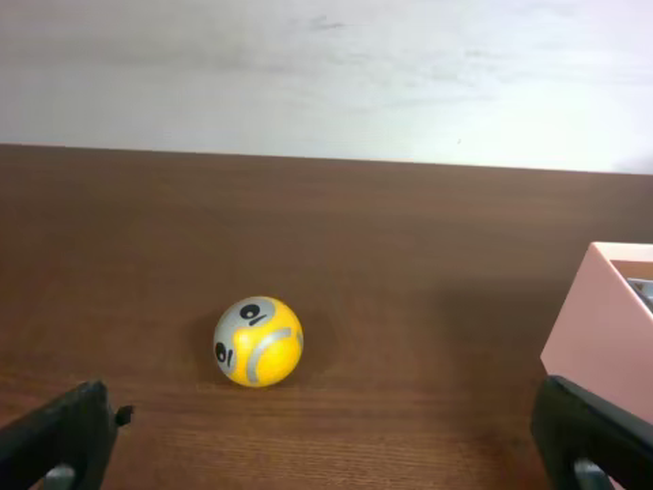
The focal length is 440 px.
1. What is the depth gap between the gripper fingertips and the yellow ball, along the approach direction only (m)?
approx. 0.152 metres
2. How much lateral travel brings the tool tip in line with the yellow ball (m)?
left 0.043 metres
